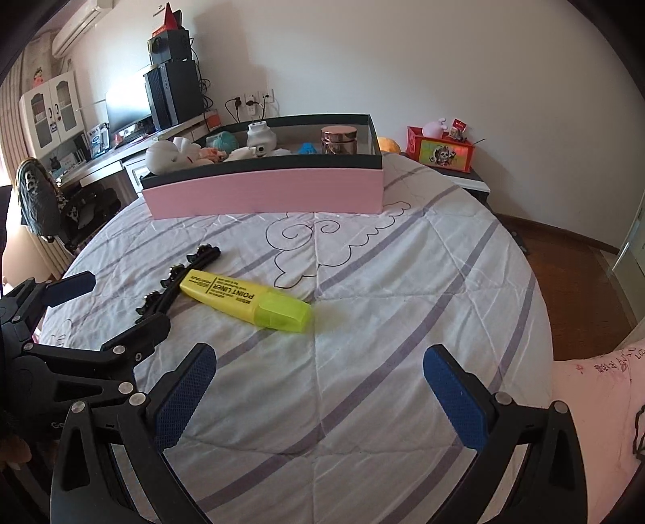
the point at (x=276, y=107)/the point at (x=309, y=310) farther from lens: point at (x=276, y=107)
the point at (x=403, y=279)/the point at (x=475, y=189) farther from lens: point at (x=475, y=189)
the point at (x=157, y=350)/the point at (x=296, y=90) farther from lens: point at (x=296, y=90)
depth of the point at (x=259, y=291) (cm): 15.6
